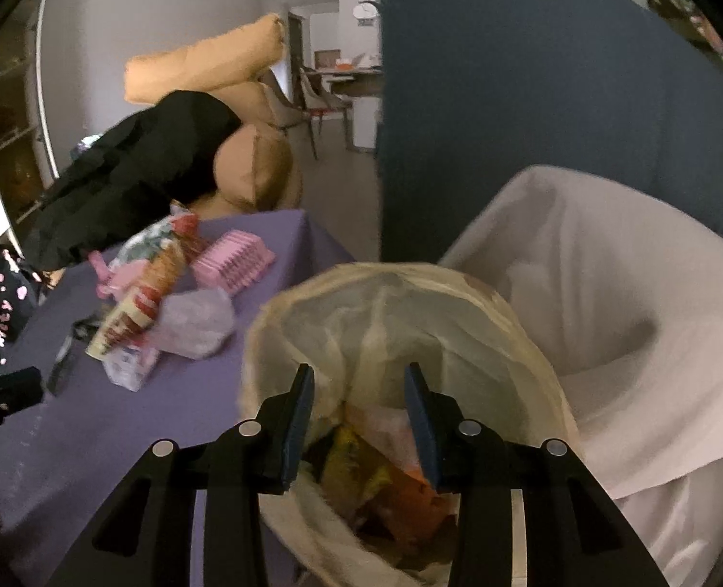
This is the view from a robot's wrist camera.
additional distance the surface at (x=168, y=388) beyond the surface at (x=298, y=538):
8.1 cm
dark blue panel (x, y):
(x=502, y=118)
yellowish plastic trash bag (x, y):
(x=405, y=301)
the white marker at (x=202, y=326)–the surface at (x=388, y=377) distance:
White marker not found
